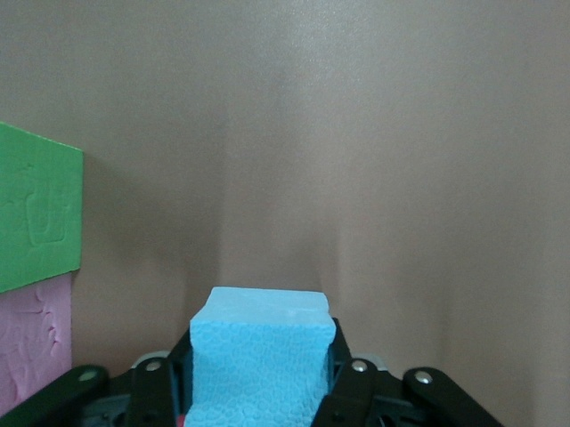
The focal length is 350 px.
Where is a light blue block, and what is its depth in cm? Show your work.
Pixel: (262, 342)
Edge pixels: (193, 356), (326, 362)
Size in the image = √((326 - 193)² + (362 - 356)²) = 133 px
True size ≈ 5.1 cm
Distance = focal length × true size / size in the image = 350 × 5.1 / 133 = 13.4 cm
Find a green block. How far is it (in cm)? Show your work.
Pixel: (40, 168)
Edge pixels: (41, 137), (41, 279)
Size in the image = 279 - 137 = 142 px
True size ≈ 6.0 cm
Distance = focal length × true size / size in the image = 350 × 6.0 / 142 = 14.8 cm
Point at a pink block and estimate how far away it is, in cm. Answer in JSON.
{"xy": [34, 310], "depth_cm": 14.8}
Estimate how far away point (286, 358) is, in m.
0.132
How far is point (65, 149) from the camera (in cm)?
15.9
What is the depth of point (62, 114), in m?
0.174
